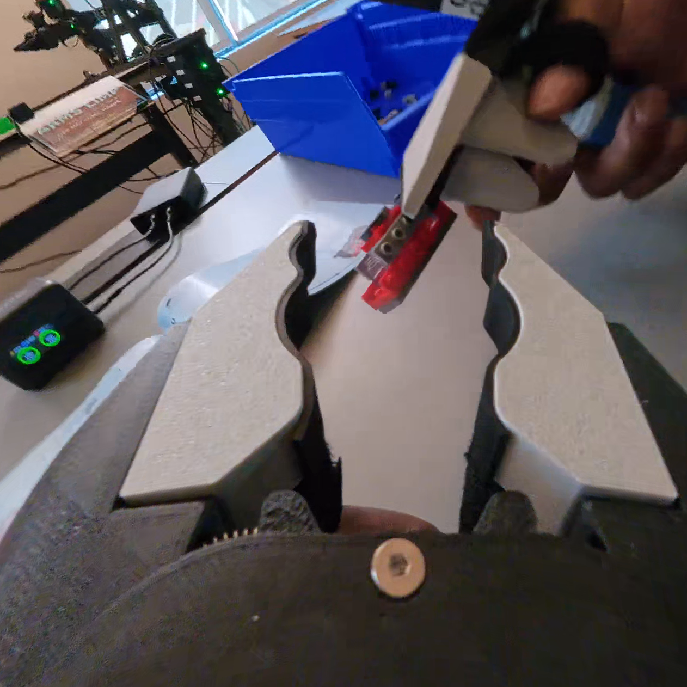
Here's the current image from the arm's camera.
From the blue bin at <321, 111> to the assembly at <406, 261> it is 0.291 m.
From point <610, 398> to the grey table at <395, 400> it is 0.155 m.
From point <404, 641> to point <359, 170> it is 0.429 m.
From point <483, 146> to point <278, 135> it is 0.417 m.
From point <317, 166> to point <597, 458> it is 0.474 m.
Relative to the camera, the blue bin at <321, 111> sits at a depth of 0.377 m.
